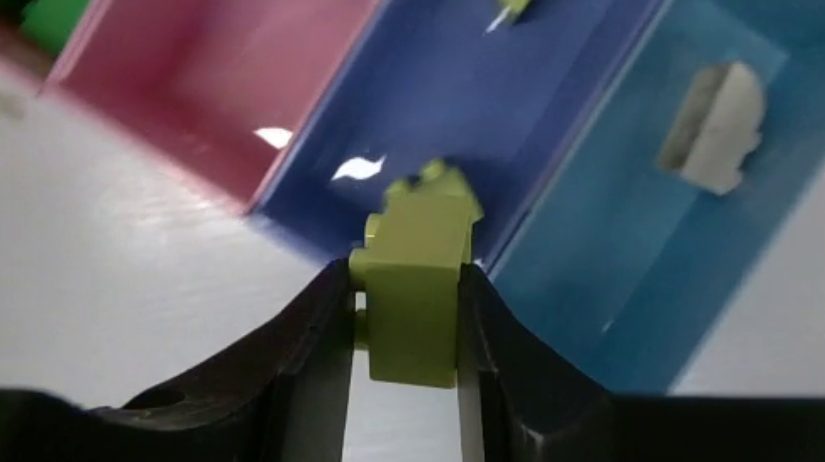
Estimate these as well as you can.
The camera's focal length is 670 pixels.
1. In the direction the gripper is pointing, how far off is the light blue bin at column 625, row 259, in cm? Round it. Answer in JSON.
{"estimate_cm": 8}
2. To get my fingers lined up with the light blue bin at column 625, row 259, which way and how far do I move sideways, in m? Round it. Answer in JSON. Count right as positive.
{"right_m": 0.09}
